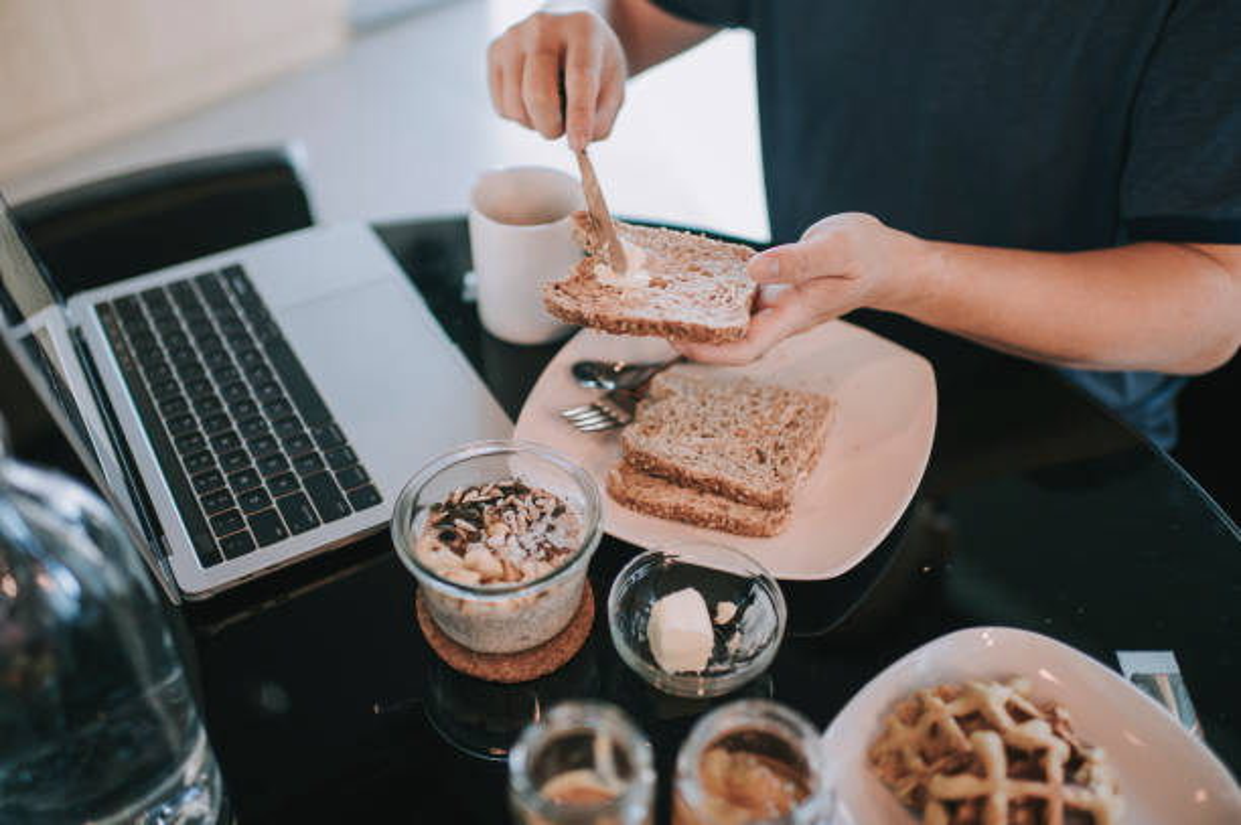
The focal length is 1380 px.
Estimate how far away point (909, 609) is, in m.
0.723
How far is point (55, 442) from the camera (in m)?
0.602
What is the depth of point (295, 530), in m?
0.740
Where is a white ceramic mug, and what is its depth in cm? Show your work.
Position in the image: (522, 248)
Edges: (516, 343), (528, 167)
Apparent size = sqrt((528 - 516)**2 + (343 - 167)**2) = 176 px
Physical size ~ 11.0 cm
Depth = focal length * physical size / apparent size = 1380 * 11.0 / 176 = 86.2 cm
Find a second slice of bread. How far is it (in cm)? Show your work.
Position in the image: (658, 286)
Edges: (548, 282), (757, 290)
Apparent size = sqrt((757 - 548)**2 + (290 - 282)**2) = 209 px
Physical size ~ 12.3 cm
Depth = focal length * physical size / apparent size = 1380 * 12.3 / 209 = 81.2 cm
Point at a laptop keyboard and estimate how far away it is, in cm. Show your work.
Position in the image: (232, 416)
Edges: (153, 288), (303, 532)
Apparent size = sqrt((303 - 153)**2 + (532 - 288)**2) = 286 px
Physical size ~ 16.7 cm
Depth = focal length * physical size / apparent size = 1380 * 16.7 / 286 = 80.6 cm
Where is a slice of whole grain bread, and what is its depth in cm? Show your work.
Position in the image: (728, 436)
Edges: (625, 428), (822, 444)
Apparent size = sqrt((822 - 625)**2 + (444 - 428)**2) = 198 px
Physical size ~ 11.1 cm
Depth = focal length * physical size / apparent size = 1380 * 11.1 / 198 = 77.4 cm
